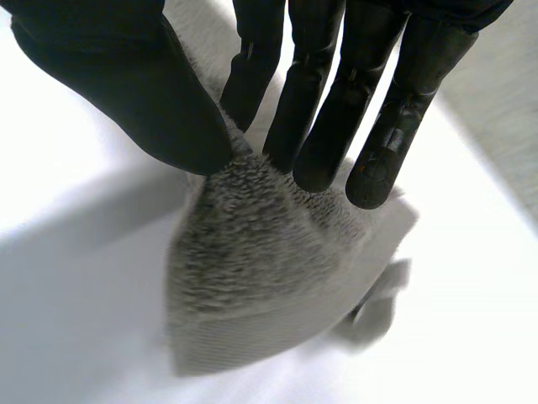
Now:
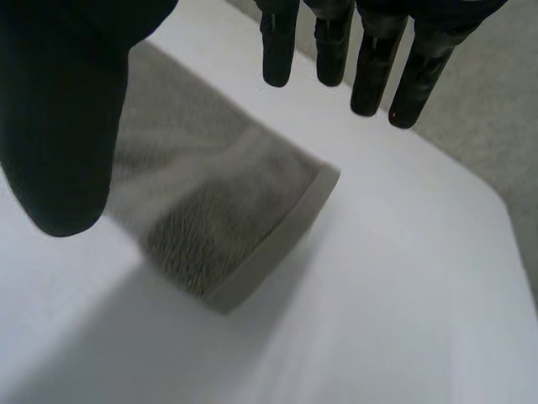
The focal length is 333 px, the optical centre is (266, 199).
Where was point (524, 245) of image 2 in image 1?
out of view
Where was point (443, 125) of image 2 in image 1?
[527, 167]
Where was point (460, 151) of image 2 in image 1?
[534, 200]
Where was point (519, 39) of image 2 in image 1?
out of view
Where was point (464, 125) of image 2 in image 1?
out of view
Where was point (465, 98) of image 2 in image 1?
out of view
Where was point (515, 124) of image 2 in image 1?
out of view
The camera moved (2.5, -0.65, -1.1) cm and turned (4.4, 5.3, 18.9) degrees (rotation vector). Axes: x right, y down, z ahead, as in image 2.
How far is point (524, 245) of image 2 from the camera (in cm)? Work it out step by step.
In image 1: out of view, so can't triangulate
Depth ~ 63.3 cm
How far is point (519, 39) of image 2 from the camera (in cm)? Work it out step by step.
In image 1: out of view, so can't triangulate
Depth ~ 48.8 cm
